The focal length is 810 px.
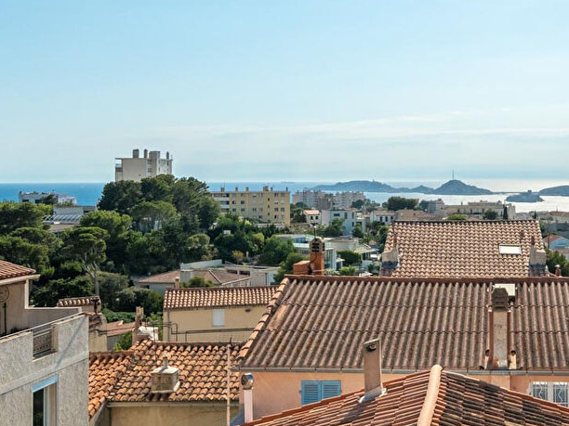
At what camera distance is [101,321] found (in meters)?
46.8

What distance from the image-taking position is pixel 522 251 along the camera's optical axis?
1181 inches

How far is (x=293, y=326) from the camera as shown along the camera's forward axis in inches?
760

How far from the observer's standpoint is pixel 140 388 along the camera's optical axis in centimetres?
2333

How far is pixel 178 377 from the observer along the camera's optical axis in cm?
2288

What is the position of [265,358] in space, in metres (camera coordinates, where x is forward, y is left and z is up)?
(18.14, 0.31, -3.18)

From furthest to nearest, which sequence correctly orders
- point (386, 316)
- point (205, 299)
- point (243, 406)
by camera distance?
point (205, 299)
point (386, 316)
point (243, 406)

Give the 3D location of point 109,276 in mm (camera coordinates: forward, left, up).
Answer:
(80970, 15695, -5949)

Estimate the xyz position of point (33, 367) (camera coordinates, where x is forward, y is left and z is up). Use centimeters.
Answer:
(2048, 563, -359)

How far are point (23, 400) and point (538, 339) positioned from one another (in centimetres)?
1181

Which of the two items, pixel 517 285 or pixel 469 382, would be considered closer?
pixel 469 382

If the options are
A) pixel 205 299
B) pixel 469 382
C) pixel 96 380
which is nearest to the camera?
pixel 469 382

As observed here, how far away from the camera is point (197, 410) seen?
878 inches

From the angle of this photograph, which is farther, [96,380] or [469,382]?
[96,380]

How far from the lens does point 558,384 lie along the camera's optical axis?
1639cm

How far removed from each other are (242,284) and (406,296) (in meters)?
40.5

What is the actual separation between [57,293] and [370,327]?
52988mm

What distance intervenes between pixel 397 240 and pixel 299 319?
1322 cm

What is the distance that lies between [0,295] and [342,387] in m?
9.94

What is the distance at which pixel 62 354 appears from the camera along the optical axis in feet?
69.9

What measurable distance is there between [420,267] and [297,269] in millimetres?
6528

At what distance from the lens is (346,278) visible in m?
21.7

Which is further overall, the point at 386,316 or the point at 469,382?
the point at 386,316
